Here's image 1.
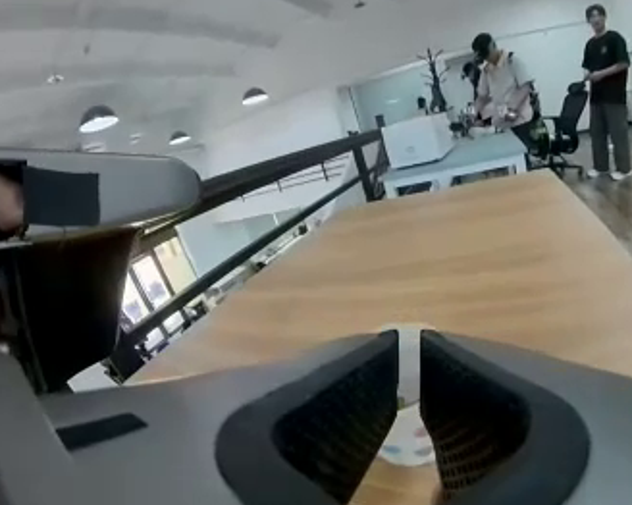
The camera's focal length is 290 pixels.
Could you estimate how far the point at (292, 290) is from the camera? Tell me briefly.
The scene depth at the point at (292, 290) is 0.69 meters.
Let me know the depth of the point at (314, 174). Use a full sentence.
The camera is separated from the point at (314, 174) by 6.51 meters.
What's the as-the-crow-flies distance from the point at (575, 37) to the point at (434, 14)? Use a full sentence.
The point at (575, 37) and the point at (434, 14) are 2.65 meters apart.
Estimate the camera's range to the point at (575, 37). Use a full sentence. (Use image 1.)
The camera's distance to the point at (575, 37) comes out to 2.68 meters.
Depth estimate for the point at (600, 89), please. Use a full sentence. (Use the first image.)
In camera coordinates, the point at (600, 89) has a depth of 1.58 meters.
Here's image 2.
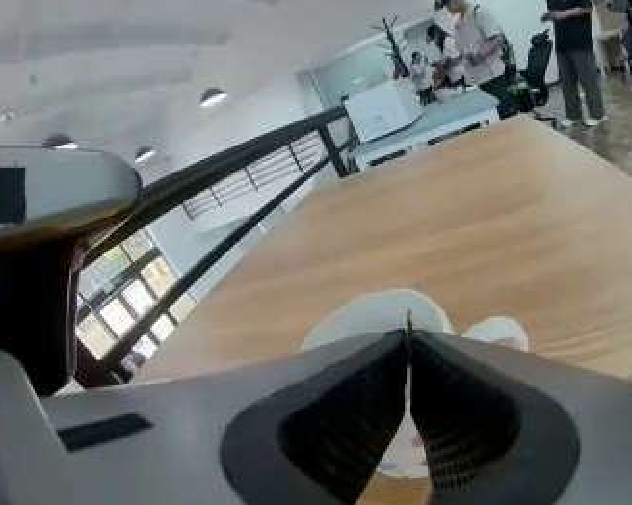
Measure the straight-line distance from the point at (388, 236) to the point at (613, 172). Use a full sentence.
The segment joining the point at (388, 236) and the point at (613, 172) has a length of 0.39 meters.
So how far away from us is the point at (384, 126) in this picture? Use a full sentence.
The camera sees the point at (384, 126) at a depth of 1.37 meters.
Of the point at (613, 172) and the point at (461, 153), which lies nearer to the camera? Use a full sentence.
Looking at the point at (613, 172) and the point at (461, 153), what sits nearer the lens is the point at (613, 172).
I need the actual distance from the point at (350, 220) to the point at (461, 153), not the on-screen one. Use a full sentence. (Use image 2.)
The point at (350, 220) and the point at (461, 153) are 0.36 meters apart.
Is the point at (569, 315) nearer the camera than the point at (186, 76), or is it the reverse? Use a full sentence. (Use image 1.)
Comparing how far the point at (569, 315) and the point at (186, 76) are from the camera, the nearer is the point at (569, 315).
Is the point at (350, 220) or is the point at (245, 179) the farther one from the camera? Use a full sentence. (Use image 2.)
Comparing the point at (245, 179) and the point at (350, 220), the more distant object is the point at (245, 179).
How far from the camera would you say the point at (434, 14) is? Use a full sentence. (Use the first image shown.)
Relative to the camera, the point at (434, 14) sits at a depth of 3.85 meters.
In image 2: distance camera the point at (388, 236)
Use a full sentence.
The camera is separated from the point at (388, 236) by 0.51 meters.
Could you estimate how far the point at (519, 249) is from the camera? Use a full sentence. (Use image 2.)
The camera's distance to the point at (519, 249) comes out to 0.29 meters.
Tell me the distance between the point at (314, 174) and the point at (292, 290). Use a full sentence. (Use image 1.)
Taking depth into account, the point at (314, 174) and the point at (292, 290) are 6.10 meters apart.
